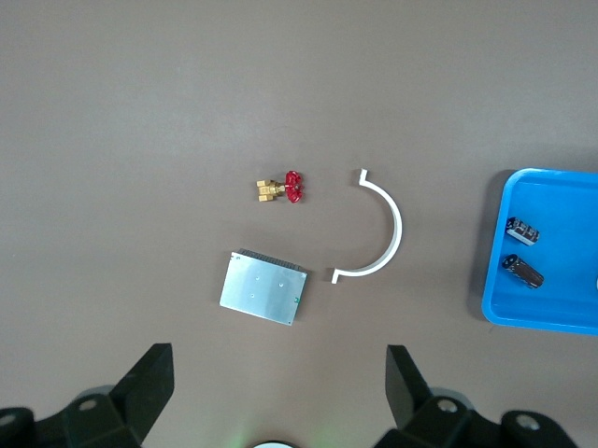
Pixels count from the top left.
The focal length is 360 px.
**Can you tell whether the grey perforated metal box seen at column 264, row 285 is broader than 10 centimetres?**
yes

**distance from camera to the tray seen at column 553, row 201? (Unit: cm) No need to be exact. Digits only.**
59

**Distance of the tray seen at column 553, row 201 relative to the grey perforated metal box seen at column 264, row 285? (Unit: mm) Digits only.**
497

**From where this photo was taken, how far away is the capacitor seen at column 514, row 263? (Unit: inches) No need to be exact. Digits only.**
23

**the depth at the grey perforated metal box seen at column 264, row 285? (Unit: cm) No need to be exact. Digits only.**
61

